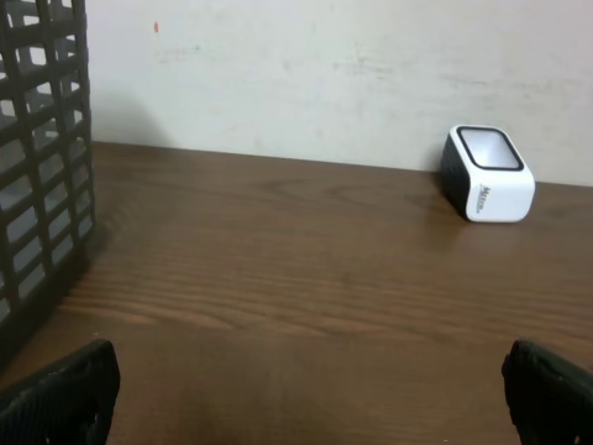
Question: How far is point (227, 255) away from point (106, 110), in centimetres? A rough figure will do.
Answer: The distance is about 35 centimetres.

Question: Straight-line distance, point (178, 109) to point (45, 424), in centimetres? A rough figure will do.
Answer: I get 57 centimetres.

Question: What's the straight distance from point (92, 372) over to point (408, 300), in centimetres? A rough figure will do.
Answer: Approximately 31 centimetres.

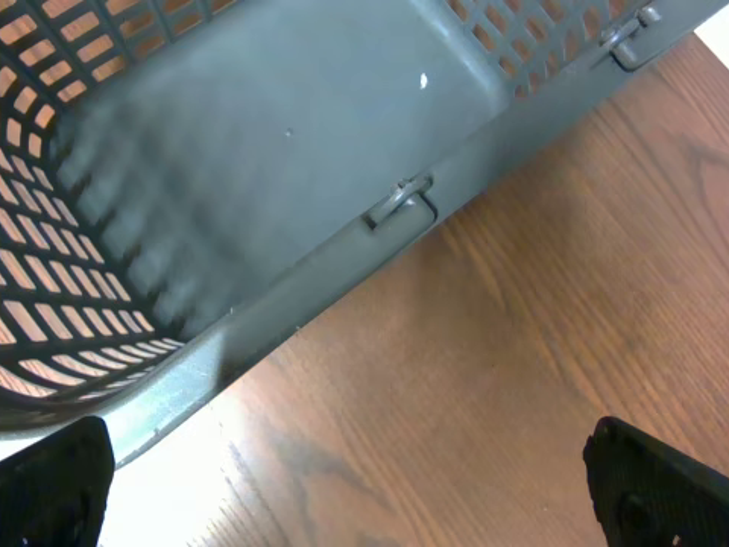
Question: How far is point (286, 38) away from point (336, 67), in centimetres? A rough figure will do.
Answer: The distance is about 5 centimetres.

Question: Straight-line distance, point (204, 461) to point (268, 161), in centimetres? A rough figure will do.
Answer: I get 26 centimetres.

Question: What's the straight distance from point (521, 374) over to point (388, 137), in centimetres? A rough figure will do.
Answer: Approximately 24 centimetres.

